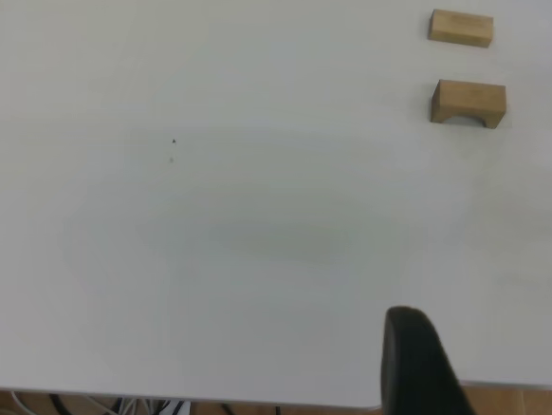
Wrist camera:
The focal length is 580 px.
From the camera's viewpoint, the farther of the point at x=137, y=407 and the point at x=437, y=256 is the point at x=137, y=407.
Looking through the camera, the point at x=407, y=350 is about 0.103 meters away.
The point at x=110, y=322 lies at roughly 0.474 meters from the camera.
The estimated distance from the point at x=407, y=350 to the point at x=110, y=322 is 0.409 meters.
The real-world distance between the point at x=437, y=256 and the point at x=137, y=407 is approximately 0.994 meters.
